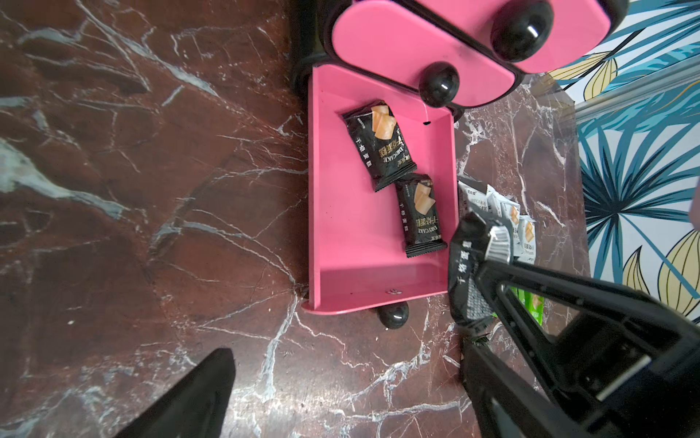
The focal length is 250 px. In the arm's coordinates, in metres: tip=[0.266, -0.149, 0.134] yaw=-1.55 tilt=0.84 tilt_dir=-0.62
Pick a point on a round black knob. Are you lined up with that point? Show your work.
Round black knob: pixel (523, 20)
Going straight down, the gripper lands at: (264, 309)
Gap right in the picture ≈ 0.089 m
Gap up in the picture ≈ 0.156 m
Picture right, in the arm's axes = (cos(yaw), sin(yaw)) = (cos(-1.55), sin(-1.55)) = (0.021, -1.000)
Picture up, in the arm's axes = (-sin(yaw), cos(yaw)) = (1.000, 0.021)
Move = gap right × picture right + gap up × picture up = 0.089 × (0.021, -1.000) + 0.156 × (1.000, 0.021) = (0.158, -0.086) m
Target = tip + move = (0.266, -0.149) + (0.158, -0.086) = (0.424, -0.235) m
Length of the move = √(0.158² + (-0.086)²) = 0.180 m
Lined up (within 0.02 m)? 0.180 ≥ 0.02, so no
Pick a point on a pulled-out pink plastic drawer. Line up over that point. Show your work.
Pulled-out pink plastic drawer: pixel (361, 268)
Going straight down, the gripper lands at: (264, 309)
Gap right in the picture ≈ 0.088 m
Gap up in the picture ≈ 0.028 m
Picture right, in the arm's axes = (cos(yaw), sin(yaw)) = (cos(-1.55), sin(-1.55)) = (0.021, -1.000)
Picture up, in the arm's axes = (-sin(yaw), cos(yaw)) = (1.000, 0.021)
Move = gap right × picture right + gap up × picture up = 0.088 × (0.021, -1.000) + 0.028 × (1.000, 0.021) = (0.030, -0.087) m
Target = tip + move = (0.266, -0.149) + (0.030, -0.087) = (0.296, -0.236) m
Length of the move = √(0.030² + (-0.087)²) = 0.092 m
Lined up before the move (within 0.02 m)? 0.092 ≥ 0.02, so no
